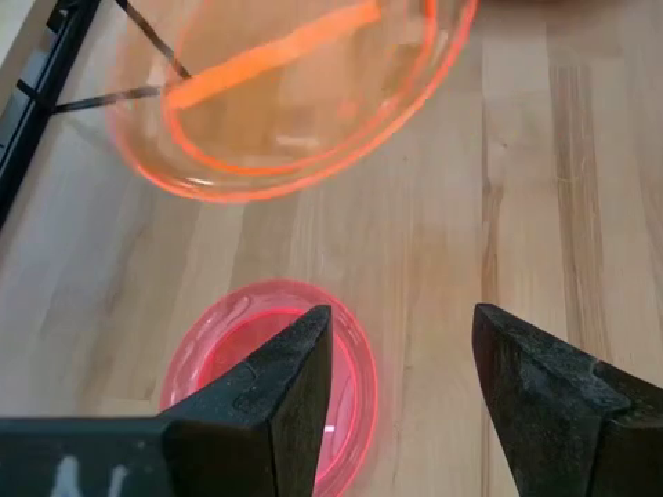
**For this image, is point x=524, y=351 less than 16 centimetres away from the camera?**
yes

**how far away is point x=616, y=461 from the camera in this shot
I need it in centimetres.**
5.3 centimetres

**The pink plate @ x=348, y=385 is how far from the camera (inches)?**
10.9 inches

